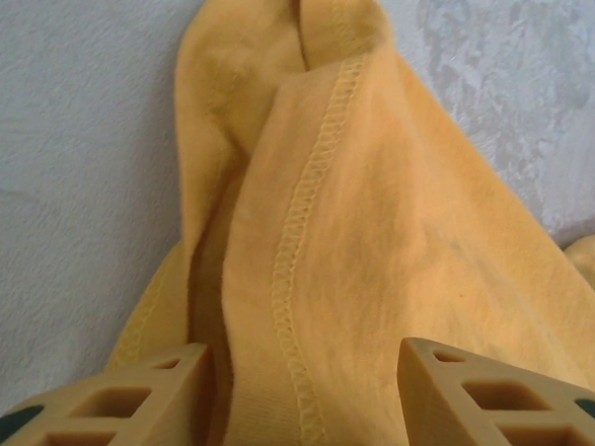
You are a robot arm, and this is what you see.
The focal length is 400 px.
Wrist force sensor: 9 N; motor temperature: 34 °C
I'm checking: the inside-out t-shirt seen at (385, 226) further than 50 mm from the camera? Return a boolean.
True
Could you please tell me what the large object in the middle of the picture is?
It is a piece of yellow-orange fabric with a stitched hem, possibly a garment such as a T-shirt.
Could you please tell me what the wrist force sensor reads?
The wrist force sensor reads 9 N.
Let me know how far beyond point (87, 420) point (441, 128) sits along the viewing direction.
I'd say 115 mm.
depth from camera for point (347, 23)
Depth: 135 mm.
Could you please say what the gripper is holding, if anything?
The gripper does not appear to be holding anything, as its fingers are spread apart over the fabric.
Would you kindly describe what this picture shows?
A crumpled yellow-orange cloth with visible seam stitching lies on a grey, textured surface, with two tan gripper fingers reaching in from the bottom corners.
